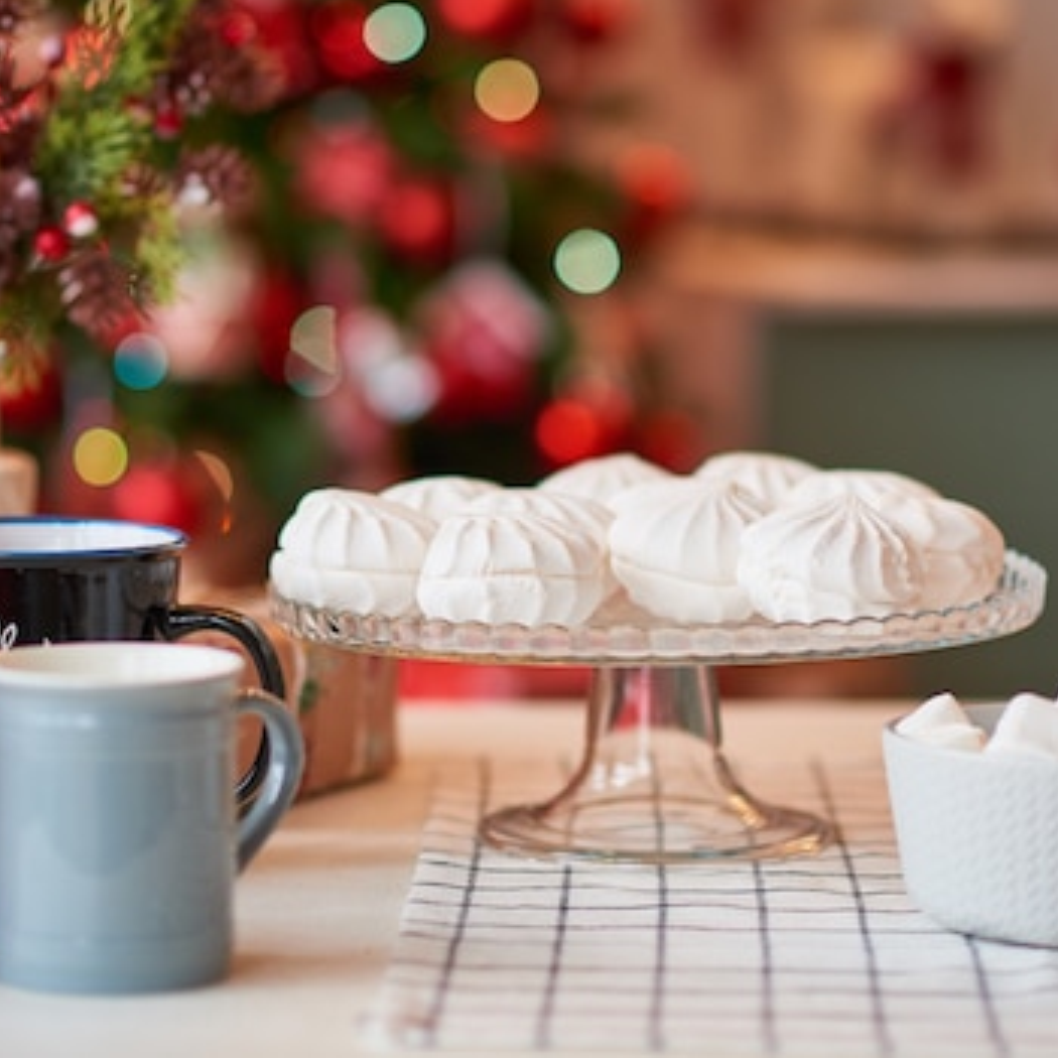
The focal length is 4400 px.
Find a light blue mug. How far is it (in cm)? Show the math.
Pixel: (122, 811)
Opposite edges: (86, 993), (152, 645)
Span in the image = sqrt((152 - 86)**2 + (993 - 645)**2) = 354 px
Physical span ~ 11.4 cm
Depth = focal length * physical span / span in the image = 4400 * 11.4 / 354 = 141.7 cm
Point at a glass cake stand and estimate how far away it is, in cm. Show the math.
Pixel: (663, 714)
Opposite edges: (276, 618), (1038, 612)
Span in the image = sqrt((1038 - 276)**2 + (618 - 612)**2) = 762 px
Physical span ~ 28.8 cm
Depth = focal length * physical span / span in the image = 4400 * 28.8 / 762 = 166.3 cm
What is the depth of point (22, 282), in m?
1.70
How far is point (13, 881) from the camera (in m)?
1.43
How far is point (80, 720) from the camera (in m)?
1.41
